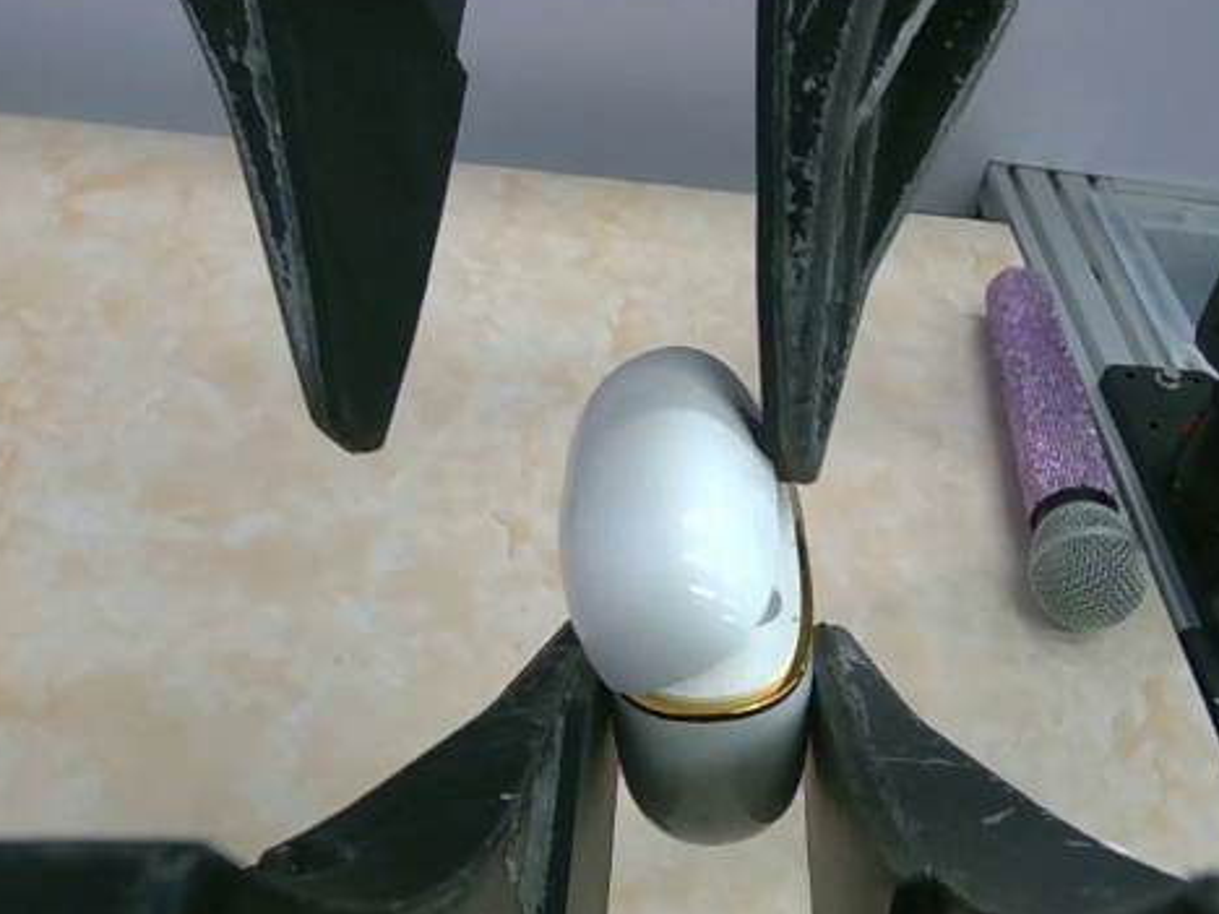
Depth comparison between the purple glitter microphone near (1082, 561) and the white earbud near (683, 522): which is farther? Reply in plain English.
Depth comparison of the purple glitter microphone near (1082, 561) and the white earbud near (683, 522): the farther is the purple glitter microphone.
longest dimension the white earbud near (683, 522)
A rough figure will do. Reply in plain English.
The longest visible dimension of the white earbud near (683, 522) is 5 cm.
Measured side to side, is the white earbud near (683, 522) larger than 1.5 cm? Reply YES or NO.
YES
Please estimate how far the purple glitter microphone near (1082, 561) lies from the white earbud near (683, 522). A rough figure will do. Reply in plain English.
distance from the purple glitter microphone near (1082, 561) to the white earbud near (683, 522) is roughly 41 cm
